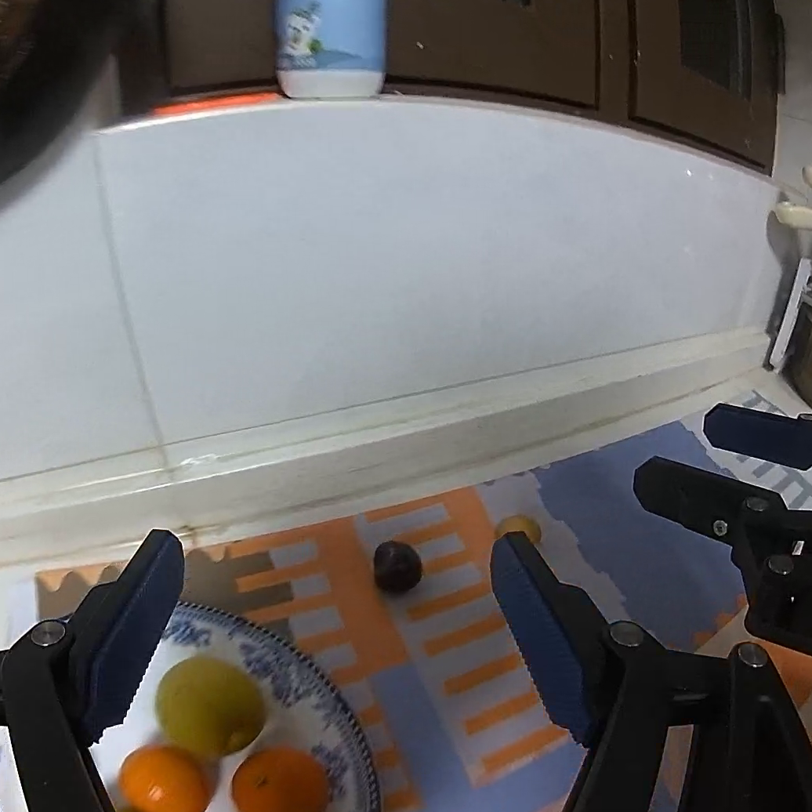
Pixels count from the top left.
**Question:** To be horizontally centred in the wrist-camera photo, does the yellow-green fruit at pixel (208, 700) need to move right or left?
**Answer:** right

**Question:** Image-space vertical direction needed to move the yellow-green fruit at pixel (208, 700) onto the dark plum: up or down?
**Answer:** up

**Question:** In this wrist-camera image, is the yellow-green fruit at pixel (208, 700) closer to the camera than the dark plum or farther from it?
**Answer:** closer

